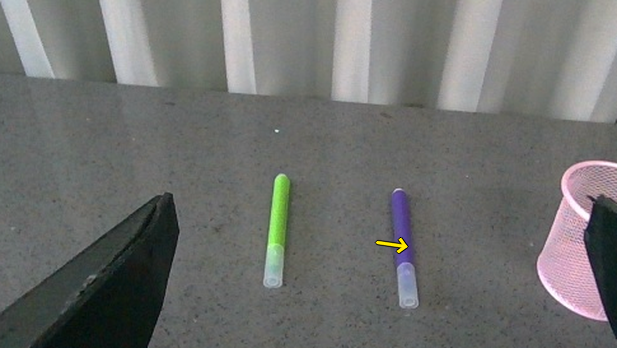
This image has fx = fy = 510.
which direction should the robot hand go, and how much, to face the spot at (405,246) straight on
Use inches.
2.3 right, then 10.5 down
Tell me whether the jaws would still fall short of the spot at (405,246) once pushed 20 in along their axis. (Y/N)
N.
